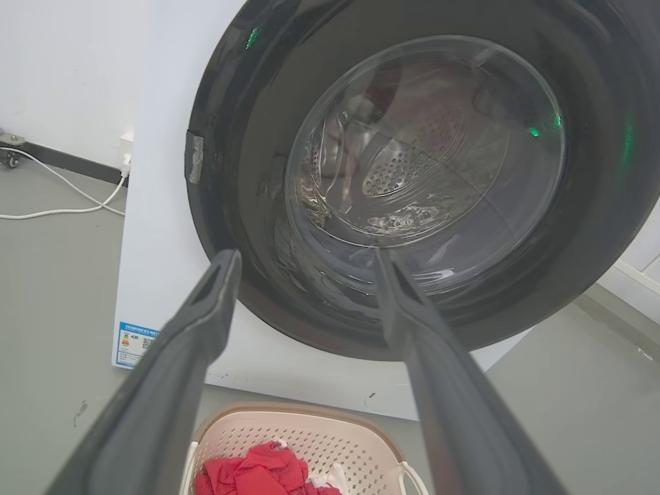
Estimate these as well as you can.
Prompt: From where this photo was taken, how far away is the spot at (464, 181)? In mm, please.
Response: 436

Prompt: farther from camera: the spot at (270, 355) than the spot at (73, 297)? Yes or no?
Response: no

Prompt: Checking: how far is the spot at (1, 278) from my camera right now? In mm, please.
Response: 615

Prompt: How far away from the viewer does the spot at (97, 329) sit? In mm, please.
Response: 615

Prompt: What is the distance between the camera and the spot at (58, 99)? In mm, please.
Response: 821

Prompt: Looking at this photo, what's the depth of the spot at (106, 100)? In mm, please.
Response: 836

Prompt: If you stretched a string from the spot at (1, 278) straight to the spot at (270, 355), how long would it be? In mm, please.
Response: 564

